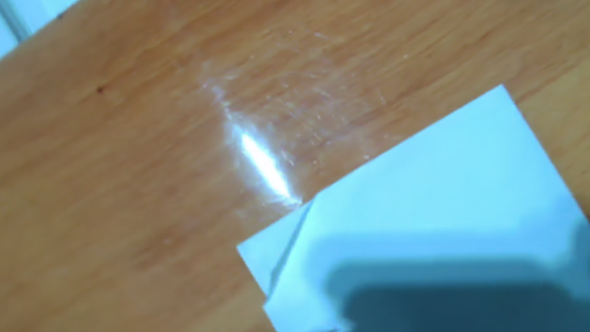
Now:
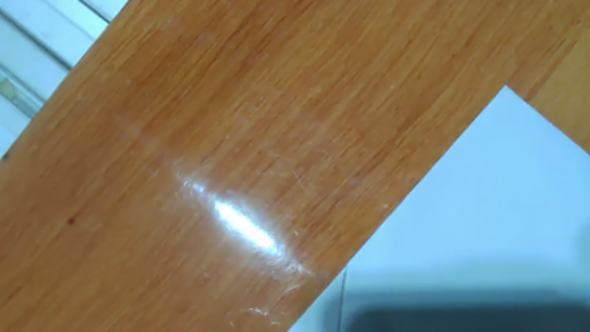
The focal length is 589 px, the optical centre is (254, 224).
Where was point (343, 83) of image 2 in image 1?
[365, 39]
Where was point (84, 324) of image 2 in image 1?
[87, 179]
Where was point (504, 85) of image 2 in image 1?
[500, 84]
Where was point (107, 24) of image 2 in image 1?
out of view
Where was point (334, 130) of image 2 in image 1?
[344, 79]
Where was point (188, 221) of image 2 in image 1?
[197, 120]
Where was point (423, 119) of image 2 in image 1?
[422, 92]
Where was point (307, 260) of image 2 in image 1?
[287, 183]
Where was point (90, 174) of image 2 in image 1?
[127, 54]
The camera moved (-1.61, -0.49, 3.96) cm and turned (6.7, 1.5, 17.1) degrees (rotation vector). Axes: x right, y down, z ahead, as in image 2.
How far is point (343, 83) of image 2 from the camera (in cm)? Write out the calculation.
Match in image 1: (365, 39)
Lens distortion: small
Corrected for the turn = (365, 39) rotated by (-6.7, -1.5, -17.1) degrees = (299, 91)
Shift in x = 299 - 343 = -44 px
Pixels from centre = 299 - 254 = 45 px
Depth = (focal length * move right - pixels from centre * move ahead) / shift = (589 * (-1.61) - 45 * 3.96) / (-44) = (-948.29 - 178.2) / (-44) = -1126.49 / (-44) = 25.6 cm
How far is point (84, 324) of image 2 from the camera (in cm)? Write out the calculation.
Match in image 1: (87, 179)
Lens distortion: small
Corrected for the turn = (87, 179) rotated by (-6.7, -1.5, -17.1) degrees = (74, 301)
Shift in y = 301 - 324 = -23 px
Pixels from centre = 301 - 224 = 77 px
Depth = (focal length * move down - pixels from centre * move ahead) / shift = (589 * (-0.49) - 77 * 3.96) / (-23) = (-288.61 - 304.92) / (-23) = -593.53 / (-23) = 25.8 cm
